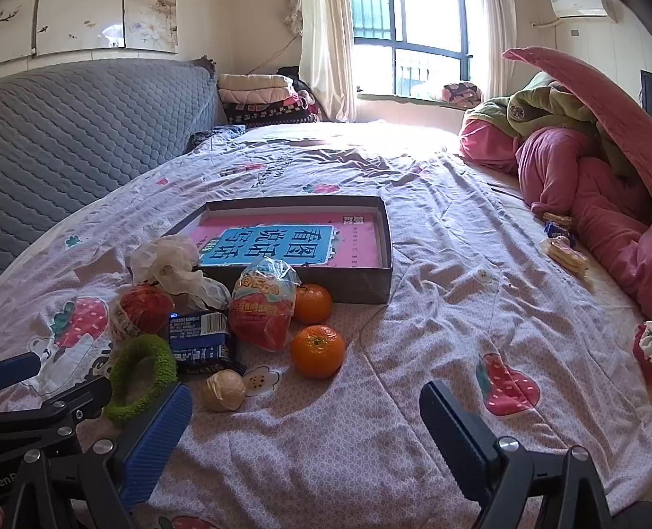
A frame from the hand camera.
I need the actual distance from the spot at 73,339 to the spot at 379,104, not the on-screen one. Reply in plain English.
Just about 2992 millimeters.
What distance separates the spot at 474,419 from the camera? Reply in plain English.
Around 75 millimeters.
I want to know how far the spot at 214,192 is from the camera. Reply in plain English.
577 millimeters.
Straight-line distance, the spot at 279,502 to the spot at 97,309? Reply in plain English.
Estimated: 290 millimeters.
